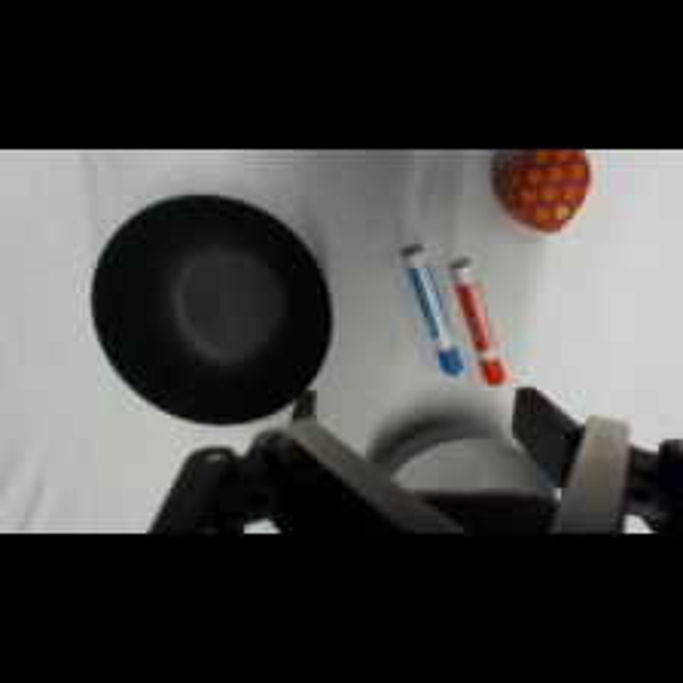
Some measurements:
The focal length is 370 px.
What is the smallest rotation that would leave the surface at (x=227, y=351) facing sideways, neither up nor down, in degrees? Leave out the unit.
84
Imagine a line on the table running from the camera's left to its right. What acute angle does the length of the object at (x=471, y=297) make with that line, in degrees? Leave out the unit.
69
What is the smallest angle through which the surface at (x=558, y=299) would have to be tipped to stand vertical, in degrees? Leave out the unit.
90
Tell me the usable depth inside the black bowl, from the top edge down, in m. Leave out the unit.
0.057
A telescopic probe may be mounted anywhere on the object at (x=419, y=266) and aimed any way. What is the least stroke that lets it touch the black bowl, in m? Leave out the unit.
0.076
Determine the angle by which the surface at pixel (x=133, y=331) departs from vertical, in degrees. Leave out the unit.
24
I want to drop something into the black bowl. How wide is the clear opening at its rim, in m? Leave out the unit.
0.165
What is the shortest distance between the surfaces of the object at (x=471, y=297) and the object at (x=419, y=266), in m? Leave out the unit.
0.014
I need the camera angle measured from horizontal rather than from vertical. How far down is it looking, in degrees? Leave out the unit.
74
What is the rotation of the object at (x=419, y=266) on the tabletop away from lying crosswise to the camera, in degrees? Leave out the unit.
68
